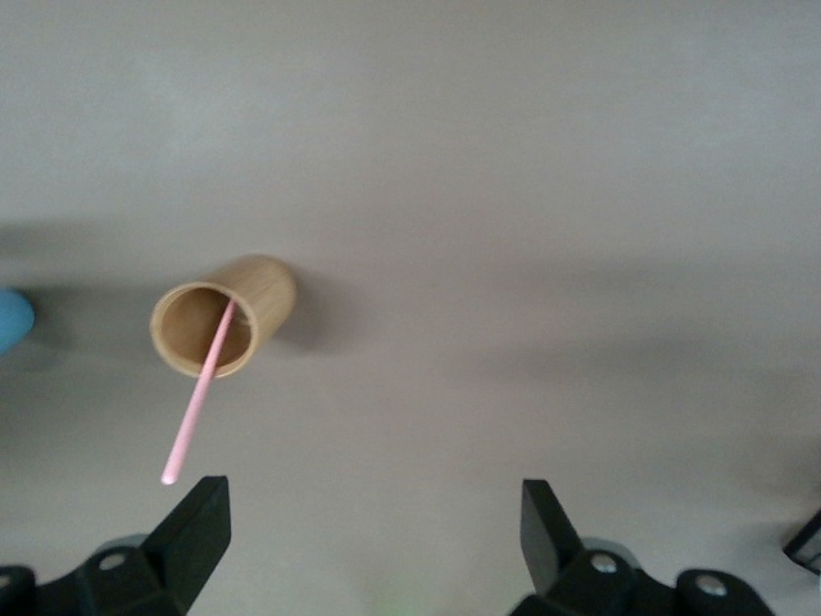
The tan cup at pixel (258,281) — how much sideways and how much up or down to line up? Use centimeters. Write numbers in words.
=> Twelve centimetres left, five centimetres up.
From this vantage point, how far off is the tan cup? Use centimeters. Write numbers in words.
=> Forty-three centimetres.
